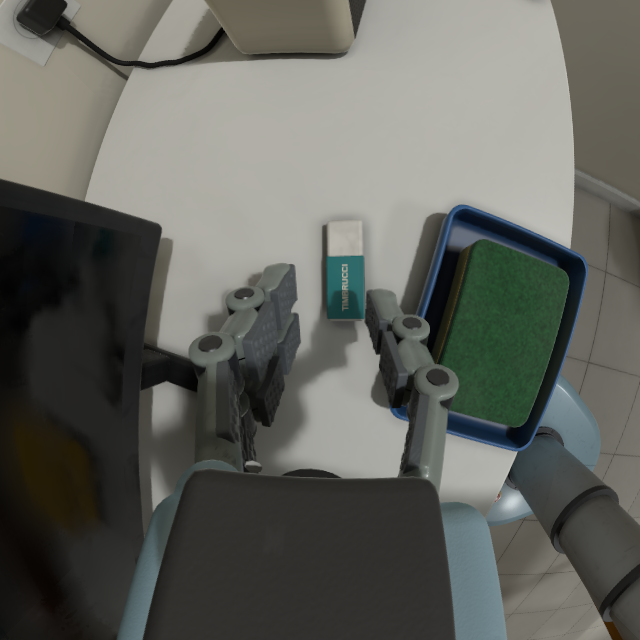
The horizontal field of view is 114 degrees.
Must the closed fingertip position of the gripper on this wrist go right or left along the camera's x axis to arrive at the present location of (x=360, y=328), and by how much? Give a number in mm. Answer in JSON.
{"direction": "right", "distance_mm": 20}

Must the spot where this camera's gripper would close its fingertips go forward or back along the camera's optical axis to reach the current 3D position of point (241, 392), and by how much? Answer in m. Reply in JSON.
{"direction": "back", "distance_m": 0.043}

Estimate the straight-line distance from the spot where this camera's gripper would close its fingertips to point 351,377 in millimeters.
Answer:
73

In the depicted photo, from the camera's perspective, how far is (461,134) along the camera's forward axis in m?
0.180

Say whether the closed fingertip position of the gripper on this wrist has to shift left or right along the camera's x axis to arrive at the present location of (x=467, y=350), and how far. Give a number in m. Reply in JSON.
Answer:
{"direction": "right", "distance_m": 0.072}

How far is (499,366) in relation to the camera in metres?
0.153

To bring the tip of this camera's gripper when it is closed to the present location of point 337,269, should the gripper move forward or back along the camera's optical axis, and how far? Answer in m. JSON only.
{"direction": "forward", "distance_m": 0.045}

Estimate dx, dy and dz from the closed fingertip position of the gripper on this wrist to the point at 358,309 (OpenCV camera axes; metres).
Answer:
(0.018, -0.004, 0.044)

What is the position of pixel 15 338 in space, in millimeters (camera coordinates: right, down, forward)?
(-119, 7, 85)

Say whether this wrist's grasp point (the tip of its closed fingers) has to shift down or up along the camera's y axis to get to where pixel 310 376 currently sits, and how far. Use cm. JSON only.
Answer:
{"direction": "down", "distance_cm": 4.0}

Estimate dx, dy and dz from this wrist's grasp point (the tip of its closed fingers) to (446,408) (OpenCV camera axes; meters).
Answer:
(0.035, 0.031, -0.051)

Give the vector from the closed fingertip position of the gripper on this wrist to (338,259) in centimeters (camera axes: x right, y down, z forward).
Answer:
(0.6, -3.4, 4.4)

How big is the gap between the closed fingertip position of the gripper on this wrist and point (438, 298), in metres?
0.081

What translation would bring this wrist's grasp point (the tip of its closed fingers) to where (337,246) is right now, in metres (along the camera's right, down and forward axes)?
(0.005, -0.042, 0.044)

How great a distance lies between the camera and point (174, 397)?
0.760 feet

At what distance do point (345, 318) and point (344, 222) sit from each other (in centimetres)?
5.8

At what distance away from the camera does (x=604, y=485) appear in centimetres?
38.1

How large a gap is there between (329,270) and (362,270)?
20mm

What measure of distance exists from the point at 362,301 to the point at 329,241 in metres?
0.041

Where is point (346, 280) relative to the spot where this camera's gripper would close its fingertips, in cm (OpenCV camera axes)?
(1.1, -2.1, 4.4)
